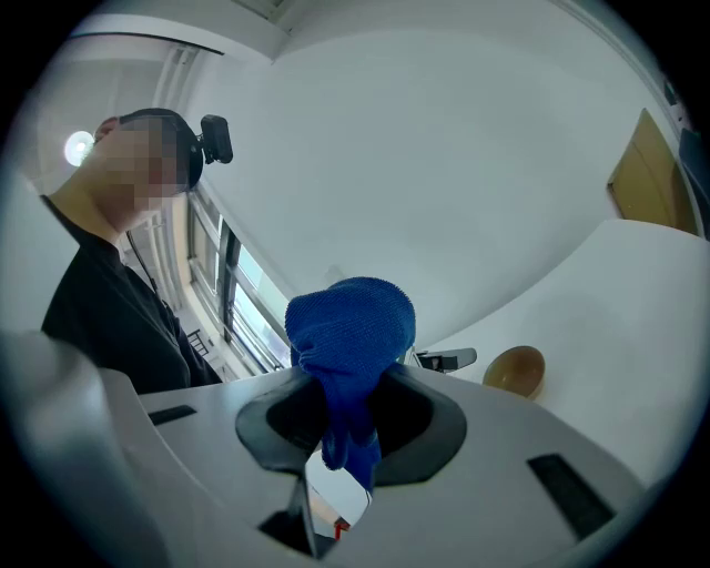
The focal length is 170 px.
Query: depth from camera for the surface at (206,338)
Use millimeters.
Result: roughly 3130 mm
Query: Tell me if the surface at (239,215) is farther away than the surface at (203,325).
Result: no
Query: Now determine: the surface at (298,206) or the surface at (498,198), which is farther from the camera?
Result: the surface at (298,206)
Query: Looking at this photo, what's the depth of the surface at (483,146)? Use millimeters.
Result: roughly 361 mm
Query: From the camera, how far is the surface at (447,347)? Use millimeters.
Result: roughly 505 mm
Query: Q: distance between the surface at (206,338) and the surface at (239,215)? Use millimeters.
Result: roughly 3931 mm
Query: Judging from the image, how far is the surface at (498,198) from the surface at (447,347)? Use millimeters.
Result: roughly 519 mm
